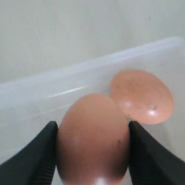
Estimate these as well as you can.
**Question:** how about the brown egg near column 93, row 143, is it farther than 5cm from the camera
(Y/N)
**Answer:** Y

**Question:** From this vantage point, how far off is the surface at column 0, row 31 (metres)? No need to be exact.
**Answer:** 0.21m

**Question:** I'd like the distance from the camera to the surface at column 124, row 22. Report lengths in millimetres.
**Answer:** 218mm

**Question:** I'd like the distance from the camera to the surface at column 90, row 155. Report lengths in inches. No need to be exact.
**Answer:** 4in

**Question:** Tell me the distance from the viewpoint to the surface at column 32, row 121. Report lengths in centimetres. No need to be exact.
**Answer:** 20cm

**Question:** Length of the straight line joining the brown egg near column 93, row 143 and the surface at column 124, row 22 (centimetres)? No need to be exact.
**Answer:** 17cm

